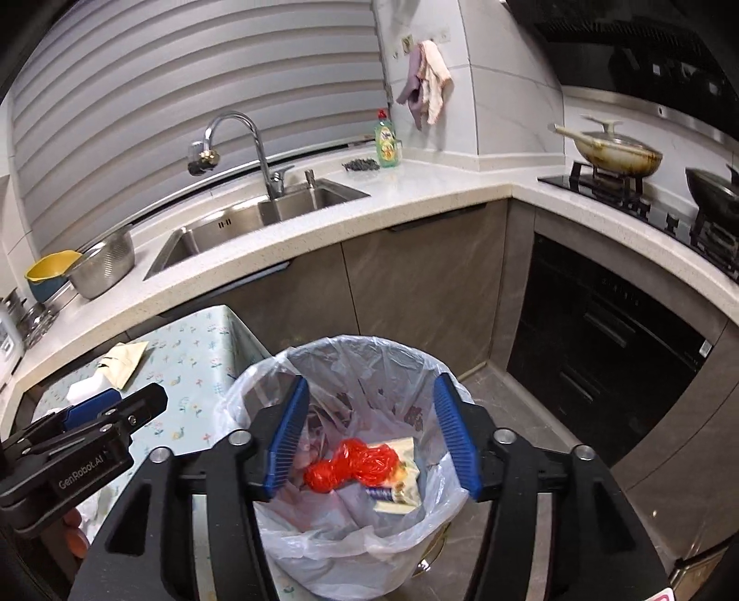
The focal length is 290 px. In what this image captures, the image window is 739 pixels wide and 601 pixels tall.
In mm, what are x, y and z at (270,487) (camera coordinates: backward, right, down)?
(-62, -27, 47)

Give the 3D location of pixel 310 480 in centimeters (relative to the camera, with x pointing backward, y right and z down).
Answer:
(-34.9, -8.7, 23.9)

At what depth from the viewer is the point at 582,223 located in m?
0.523

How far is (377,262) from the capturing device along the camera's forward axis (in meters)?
0.635

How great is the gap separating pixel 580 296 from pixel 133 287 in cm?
110.2

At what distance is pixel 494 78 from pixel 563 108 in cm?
47.7

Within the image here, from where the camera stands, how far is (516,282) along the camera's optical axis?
2.729 ft

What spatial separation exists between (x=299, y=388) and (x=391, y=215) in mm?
518

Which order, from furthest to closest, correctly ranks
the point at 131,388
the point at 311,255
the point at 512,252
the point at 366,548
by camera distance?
the point at 512,252 → the point at 311,255 → the point at 131,388 → the point at 366,548

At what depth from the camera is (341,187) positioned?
779 millimetres

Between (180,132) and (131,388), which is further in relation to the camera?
(180,132)

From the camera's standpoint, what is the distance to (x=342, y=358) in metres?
0.356

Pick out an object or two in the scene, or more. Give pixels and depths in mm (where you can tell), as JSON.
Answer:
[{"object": "red plastic bag", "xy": [354, 465], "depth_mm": 390}, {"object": "clear bag", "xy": [351, 351]}, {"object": "tan foil packet", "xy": [399, 486], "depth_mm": 379}]

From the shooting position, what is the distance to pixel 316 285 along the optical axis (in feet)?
1.949

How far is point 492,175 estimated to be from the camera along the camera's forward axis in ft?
2.423

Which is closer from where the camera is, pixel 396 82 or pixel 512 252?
pixel 512 252

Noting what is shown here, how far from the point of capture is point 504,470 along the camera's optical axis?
0.065 metres

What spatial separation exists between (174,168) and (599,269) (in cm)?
135.9
